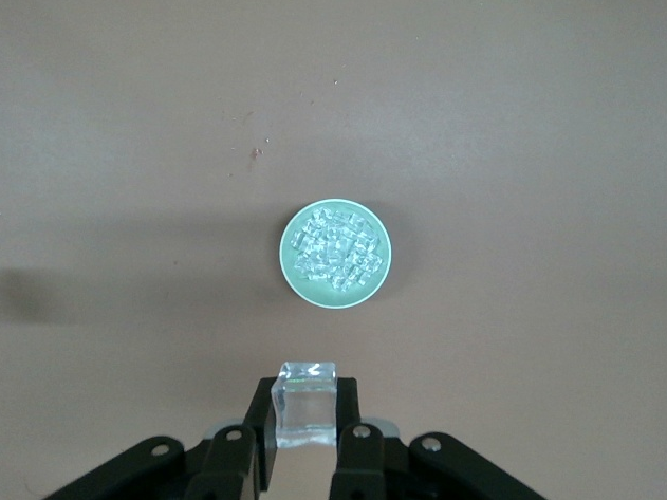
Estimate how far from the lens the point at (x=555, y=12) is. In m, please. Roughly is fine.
0.48 metres
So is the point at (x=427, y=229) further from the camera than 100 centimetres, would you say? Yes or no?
no
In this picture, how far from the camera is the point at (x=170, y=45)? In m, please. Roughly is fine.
0.50 metres
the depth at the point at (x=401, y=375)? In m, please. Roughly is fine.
0.57 metres
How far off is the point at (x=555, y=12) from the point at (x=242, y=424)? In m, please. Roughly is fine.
0.57 metres
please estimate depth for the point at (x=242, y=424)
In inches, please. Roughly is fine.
5 inches
